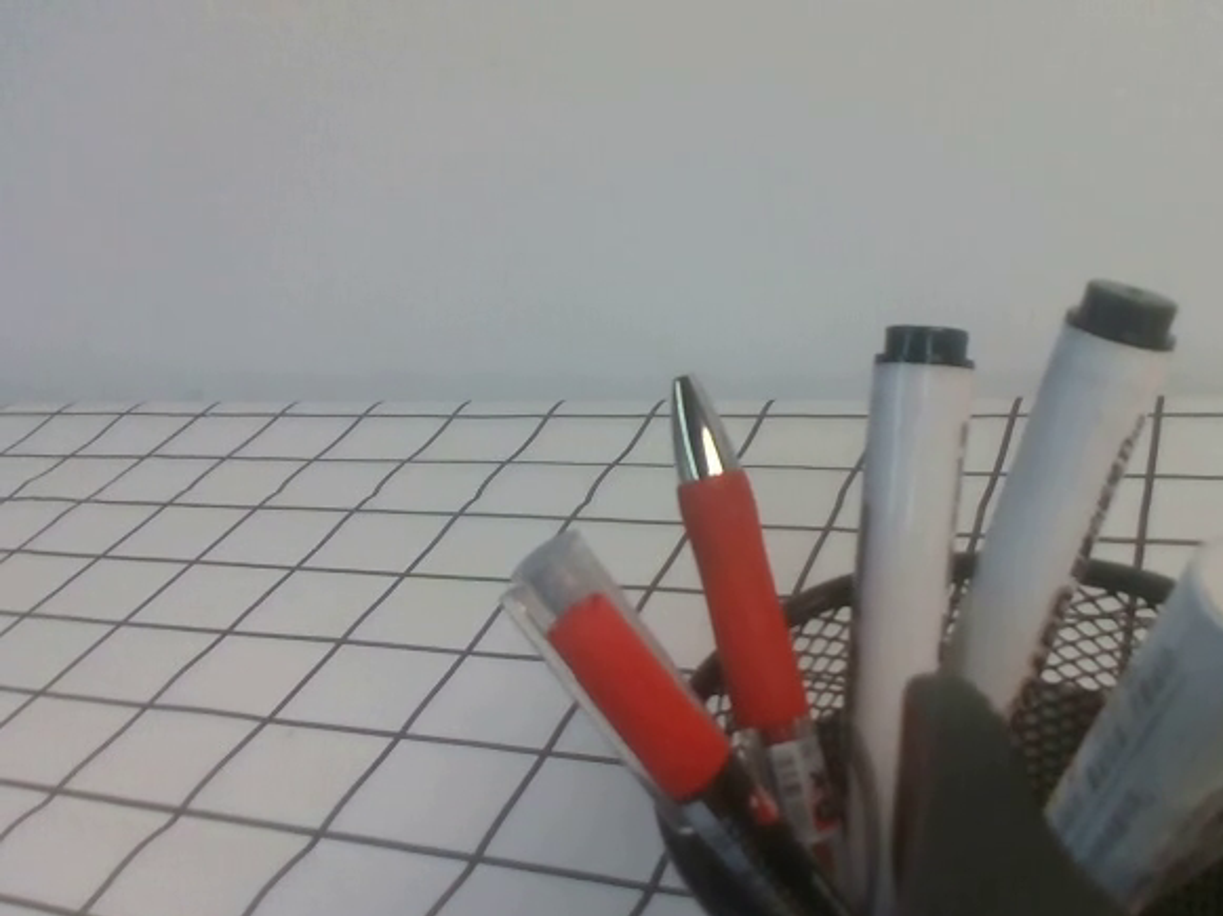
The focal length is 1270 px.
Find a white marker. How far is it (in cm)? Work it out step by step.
Pixel: (1110, 356)
Endpoints: (1008, 474), (1104, 512)
Size in pixels = √((1104 - 1008)² + (512 - 474)²) = 103 px
Actual size ≈ 1.4 cm
Distance from the camera = focal length · actual size / size in pixels = 1270 · 1.4 / 103 = 17.3 cm
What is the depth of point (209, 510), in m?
0.519
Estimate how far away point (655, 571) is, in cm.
41.0
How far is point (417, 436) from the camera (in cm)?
54.1
